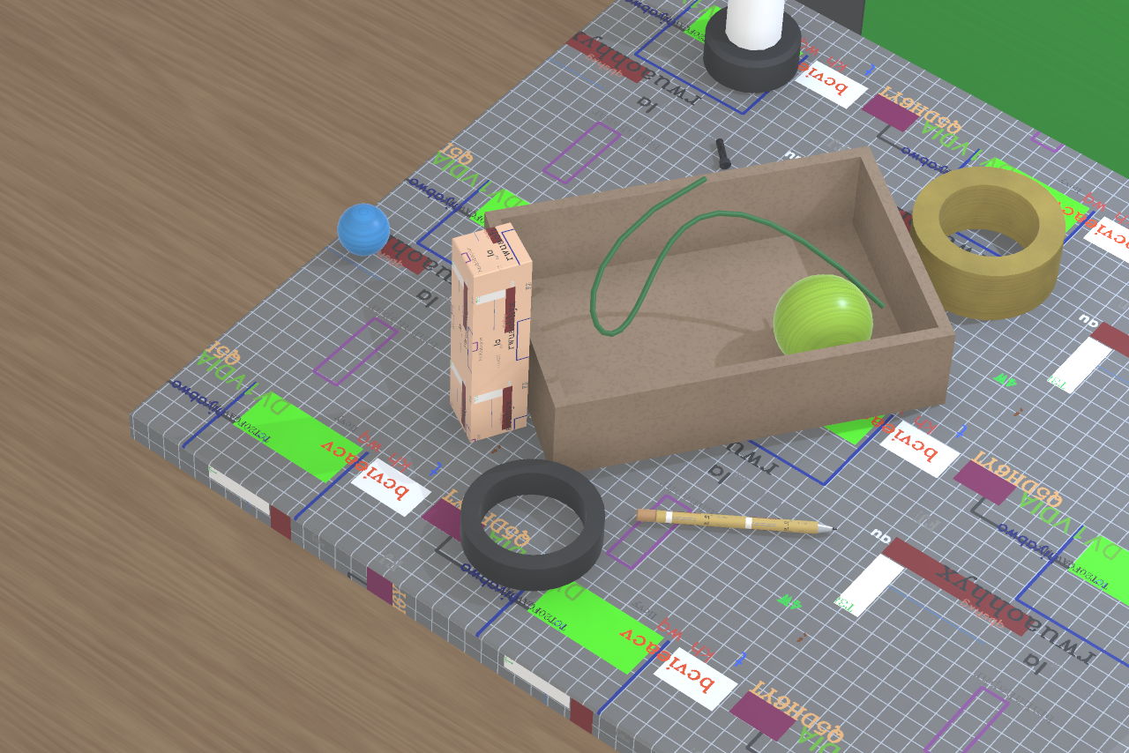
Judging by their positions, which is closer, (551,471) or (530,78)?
(551,471)

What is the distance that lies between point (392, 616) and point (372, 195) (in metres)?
0.587

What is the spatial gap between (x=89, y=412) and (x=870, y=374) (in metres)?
1.385

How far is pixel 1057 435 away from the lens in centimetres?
283.5

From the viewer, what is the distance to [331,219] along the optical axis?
419.0 centimetres

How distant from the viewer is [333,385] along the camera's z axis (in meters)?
2.845

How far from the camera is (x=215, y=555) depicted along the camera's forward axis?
3869 mm

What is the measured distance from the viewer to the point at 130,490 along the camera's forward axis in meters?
3.922

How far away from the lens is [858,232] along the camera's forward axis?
2958mm

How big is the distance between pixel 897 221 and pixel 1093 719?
42.6cm

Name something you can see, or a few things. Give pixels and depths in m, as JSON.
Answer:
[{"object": "bolt", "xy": [722, 155], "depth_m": 3.010}, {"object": "box", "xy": [489, 331], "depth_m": 2.731}]

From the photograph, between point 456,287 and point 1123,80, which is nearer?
point 456,287

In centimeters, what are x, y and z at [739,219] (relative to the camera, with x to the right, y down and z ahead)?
(13.3, -11.9, 293.2)

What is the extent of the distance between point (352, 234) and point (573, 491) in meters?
0.293

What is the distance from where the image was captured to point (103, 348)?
4052mm

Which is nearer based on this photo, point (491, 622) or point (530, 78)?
point (491, 622)

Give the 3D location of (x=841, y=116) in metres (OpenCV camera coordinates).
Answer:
(0.219, -0.205, 3.054)

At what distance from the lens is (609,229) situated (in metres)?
2.901
